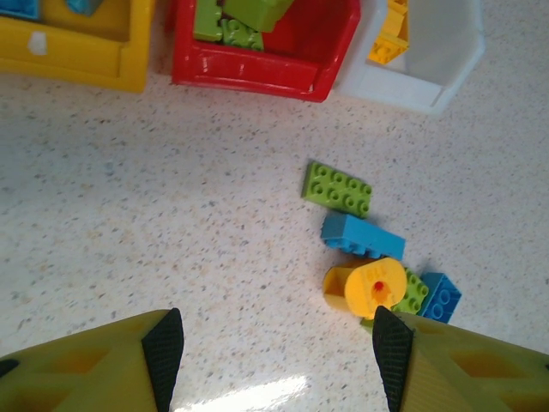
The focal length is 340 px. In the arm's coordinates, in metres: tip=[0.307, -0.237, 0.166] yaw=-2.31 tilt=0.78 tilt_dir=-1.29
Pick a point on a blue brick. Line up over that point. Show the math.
Blue brick: at (346, 232)
Spot straight below the gripper: (177, 289)
Error right in the picture ≈ 0.118 m
Error up in the picture ≈ 0.043 m
Picture right, in the arm's axes = (cos(yaw), sin(yaw)) = (cos(-2.31), sin(-2.31)) = (-0.674, -0.739)
Picture up, in the arm's axes = (-sin(yaw), cos(yaw)) = (0.739, -0.674)
Move = error right × picture right + error up × picture up = 0.118 × (-0.674, -0.739) + 0.043 × (0.739, -0.674) = (-0.048, -0.116) m
New position = tip + move = (0.307, -0.237) + (-0.048, -0.116) = (0.259, -0.353) m
Distance to move = √((-0.048)² + (-0.116)²) = 0.126 m
Lined up to begin with (within 0.02 m)? 0.126 ≥ 0.02, so no
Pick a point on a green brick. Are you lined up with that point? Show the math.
Green brick: at (328, 188)
Spot straight below the gripper: (177, 289)
Error right in the picture ≈ 0.117 m
Error up in the picture ≈ 0.081 m
Picture right, in the arm's axes = (cos(yaw), sin(yaw)) = (cos(-2.31), sin(-2.31)) = (-0.674, -0.739)
Picture up, in the arm's axes = (-sin(yaw), cos(yaw)) = (0.739, -0.674)
Move = error right × picture right + error up × picture up = 0.117 × (-0.674, -0.739) + 0.081 × (0.739, -0.674) = (-0.019, -0.141) m
New position = tip + move = (0.307, -0.237) + (-0.019, -0.141) = (0.288, -0.378) m
Distance to move = √((-0.019)² + (-0.141)²) = 0.142 m
Lined up (within 0.02 m)? 0.142 ≥ 0.02, so no
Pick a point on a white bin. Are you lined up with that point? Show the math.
White bin: at (433, 26)
Spot straight below the gripper: (177, 289)
Error right in the picture ≈ 0.217 m
Error up in the picture ≈ 0.244 m
Picture right, in the arm's axes = (cos(yaw), sin(yaw)) = (cos(-2.31), sin(-2.31)) = (-0.674, -0.739)
Picture up, in the arm's axes = (-sin(yaw), cos(yaw)) = (0.739, -0.674)
Move = error right × picture right + error up × picture up = 0.217 × (-0.674, -0.739) + 0.244 × (0.739, -0.674) = (0.034, -0.325) m
New position = tip + move = (0.307, -0.237) + (0.034, -0.325) = (0.341, -0.562) m
Distance to move = √(0.034² + (-0.325)²) = 0.327 m
Lined up (within 0.02 m)? 0.327 ≥ 0.02, so no
